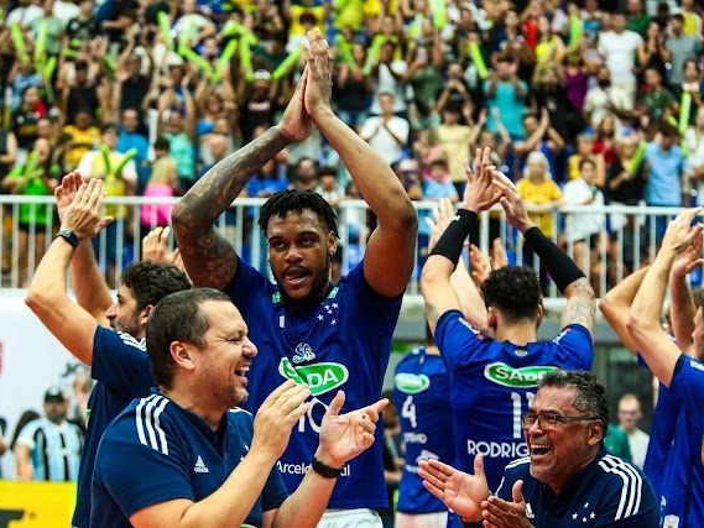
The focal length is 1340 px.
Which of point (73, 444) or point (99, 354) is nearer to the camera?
point (99, 354)

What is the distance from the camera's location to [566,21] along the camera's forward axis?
71.7 ft

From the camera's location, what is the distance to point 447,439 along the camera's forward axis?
10258 millimetres

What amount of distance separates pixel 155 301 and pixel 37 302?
22.4 inches

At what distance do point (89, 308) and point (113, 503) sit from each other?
11.2ft

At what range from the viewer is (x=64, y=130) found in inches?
718

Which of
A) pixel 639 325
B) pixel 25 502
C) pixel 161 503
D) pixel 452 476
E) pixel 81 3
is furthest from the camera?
pixel 81 3

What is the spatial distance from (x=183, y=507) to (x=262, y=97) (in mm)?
14959

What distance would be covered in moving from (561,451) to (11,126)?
48.3 feet

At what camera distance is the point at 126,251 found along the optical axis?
16.8 metres

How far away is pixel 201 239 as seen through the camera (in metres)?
6.21

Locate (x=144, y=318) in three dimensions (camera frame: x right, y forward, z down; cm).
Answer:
(-103, 666, 27)

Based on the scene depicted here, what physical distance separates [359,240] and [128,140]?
4.10 meters

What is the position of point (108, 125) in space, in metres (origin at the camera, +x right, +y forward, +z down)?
(-3.40, 18.70, -1.93)

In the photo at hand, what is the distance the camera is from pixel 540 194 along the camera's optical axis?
17.0m

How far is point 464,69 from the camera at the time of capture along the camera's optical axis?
2041cm

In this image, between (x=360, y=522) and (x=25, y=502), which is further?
(x=25, y=502)

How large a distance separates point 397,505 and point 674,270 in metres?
4.02

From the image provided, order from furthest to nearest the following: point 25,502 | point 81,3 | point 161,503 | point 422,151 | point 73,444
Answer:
point 81,3
point 422,151
point 73,444
point 25,502
point 161,503

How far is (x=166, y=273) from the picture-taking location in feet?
22.1

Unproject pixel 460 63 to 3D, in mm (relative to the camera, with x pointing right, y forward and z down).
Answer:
(1659, 20470, -3055)

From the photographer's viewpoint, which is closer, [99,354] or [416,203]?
[99,354]

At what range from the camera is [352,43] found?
20407 millimetres
